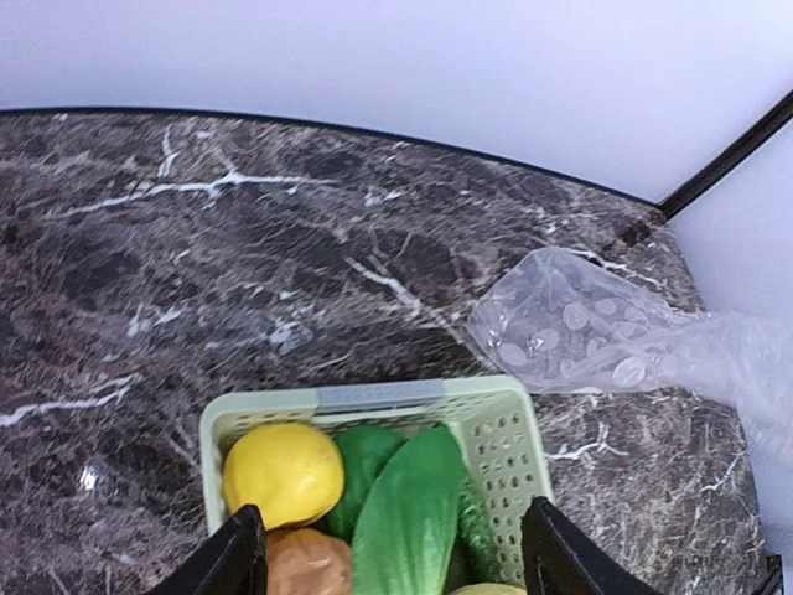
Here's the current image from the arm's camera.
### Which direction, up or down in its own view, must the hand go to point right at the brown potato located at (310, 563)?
Down in the wrist-cam view.

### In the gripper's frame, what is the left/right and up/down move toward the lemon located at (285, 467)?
Move 5.6 centimeters to the left and 7.8 centimeters down.

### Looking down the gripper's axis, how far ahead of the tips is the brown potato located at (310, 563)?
Approximately 5.3 centimeters.

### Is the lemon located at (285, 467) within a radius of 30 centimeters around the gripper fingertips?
Yes.

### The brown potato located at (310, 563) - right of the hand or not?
No.

